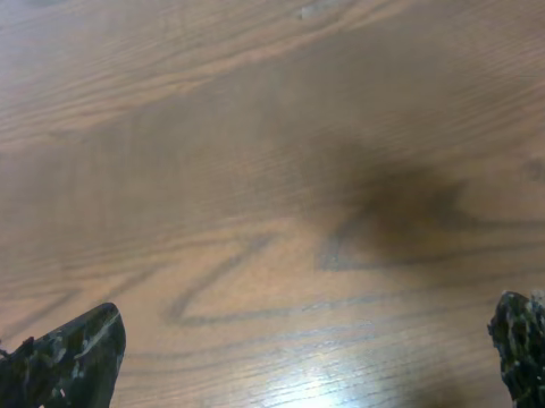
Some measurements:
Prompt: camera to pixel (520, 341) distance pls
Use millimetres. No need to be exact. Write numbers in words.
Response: eighty millimetres

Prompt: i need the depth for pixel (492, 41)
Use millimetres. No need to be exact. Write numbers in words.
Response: three hundred three millimetres

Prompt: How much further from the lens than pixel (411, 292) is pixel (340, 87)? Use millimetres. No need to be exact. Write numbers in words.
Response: seventy-two millimetres

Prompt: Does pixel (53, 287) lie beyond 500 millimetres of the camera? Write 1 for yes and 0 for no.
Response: 0

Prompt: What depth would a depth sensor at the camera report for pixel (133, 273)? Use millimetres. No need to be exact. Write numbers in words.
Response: three hundred forty-five millimetres

